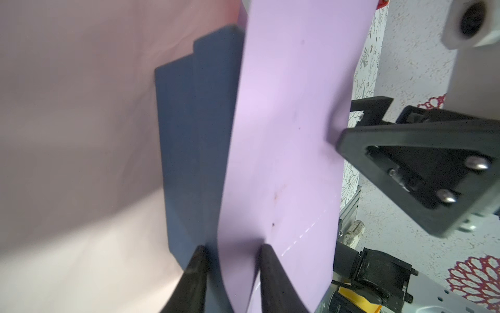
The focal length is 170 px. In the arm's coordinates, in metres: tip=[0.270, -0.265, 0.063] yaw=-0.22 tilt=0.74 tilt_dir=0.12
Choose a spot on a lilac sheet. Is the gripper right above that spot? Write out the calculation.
Lilac sheet: at (306, 38)
Going straight down, the gripper lands at: (181, 207)
Gap right in the image ≈ 0.016 m
Gap up in the image ≈ 0.096 m
Image right, in the arm's axes = (cos(yaw), sin(yaw)) = (cos(-0.22), sin(-0.22)) = (0.976, -0.218)
Image up, in the arm's axes = (-sin(yaw), cos(yaw)) = (0.218, 0.976)
Move = gap right × image right + gap up × image up = 0.016 × (0.976, -0.218) + 0.096 × (0.218, 0.976) = (0.037, 0.090) m
Goal = tip + move = (0.270, -0.265) + (0.037, 0.090) = (0.307, -0.175) m
Length of the move = √(0.037² + 0.090²) = 0.097 m
Lined up (within 0.02 m)? 0.097 ≥ 0.02, so no
